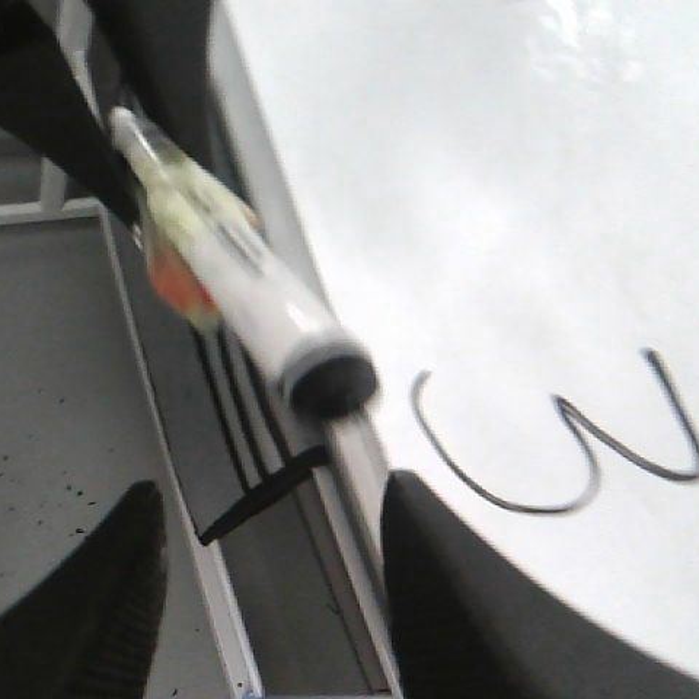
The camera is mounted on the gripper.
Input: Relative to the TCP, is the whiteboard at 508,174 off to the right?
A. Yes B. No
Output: A
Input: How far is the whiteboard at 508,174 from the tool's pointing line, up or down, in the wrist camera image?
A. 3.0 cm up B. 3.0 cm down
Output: A
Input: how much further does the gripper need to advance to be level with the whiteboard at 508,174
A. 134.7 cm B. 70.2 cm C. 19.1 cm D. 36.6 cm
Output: C
